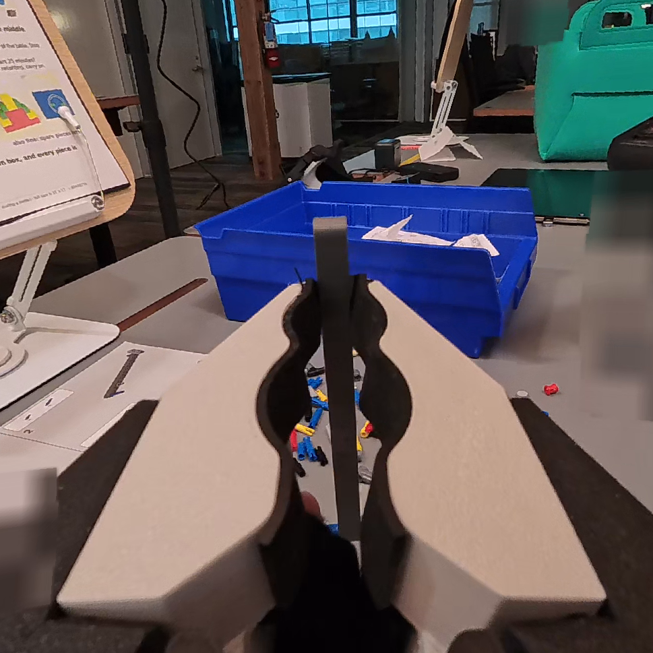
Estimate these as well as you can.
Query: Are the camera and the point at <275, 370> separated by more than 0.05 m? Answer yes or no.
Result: Yes
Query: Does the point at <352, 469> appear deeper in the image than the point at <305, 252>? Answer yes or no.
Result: No
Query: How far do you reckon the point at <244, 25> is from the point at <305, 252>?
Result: 4.500 m
